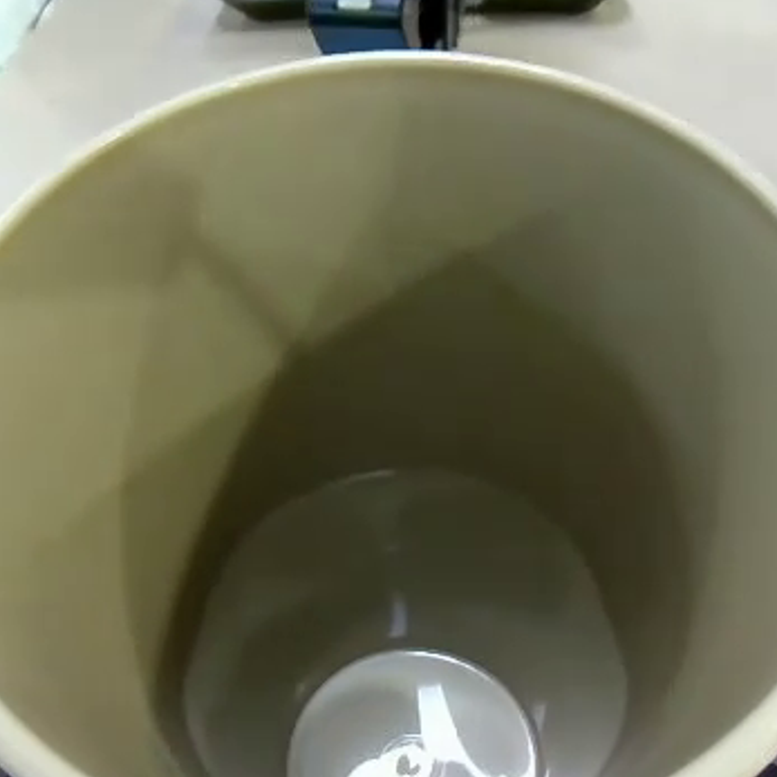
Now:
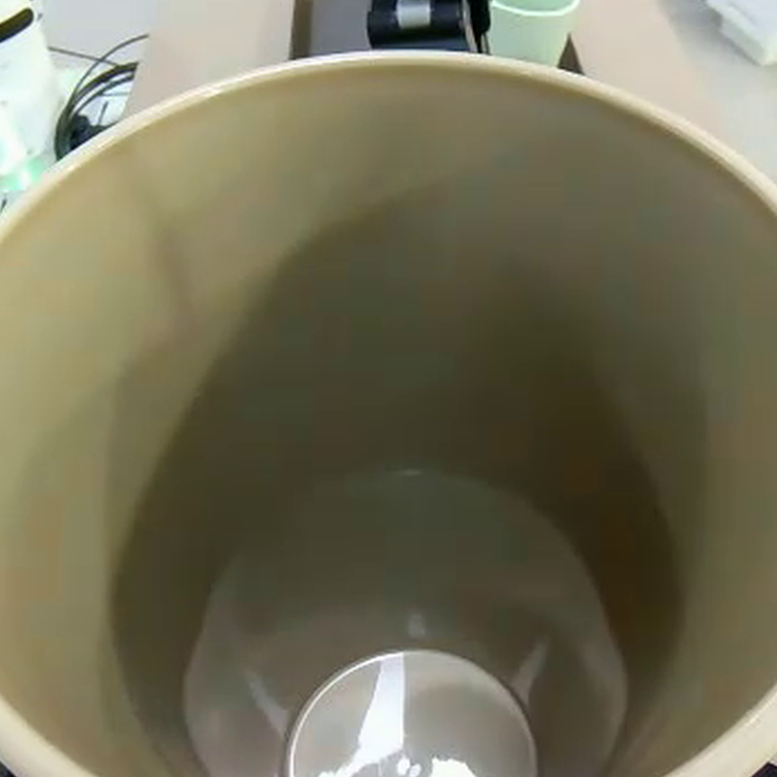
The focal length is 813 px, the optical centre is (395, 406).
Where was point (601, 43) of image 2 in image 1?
out of view
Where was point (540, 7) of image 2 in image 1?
out of view
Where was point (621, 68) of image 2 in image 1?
out of view
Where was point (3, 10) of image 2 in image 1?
out of view
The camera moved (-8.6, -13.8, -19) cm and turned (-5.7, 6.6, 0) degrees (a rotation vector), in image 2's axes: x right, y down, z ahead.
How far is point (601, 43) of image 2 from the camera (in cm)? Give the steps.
In image 1: out of view, so can't triangulate
Depth by eye ≈ 80.7 cm
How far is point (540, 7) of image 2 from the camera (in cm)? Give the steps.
In image 1: out of view, so can't triangulate
Depth by eye ≈ 61.1 cm
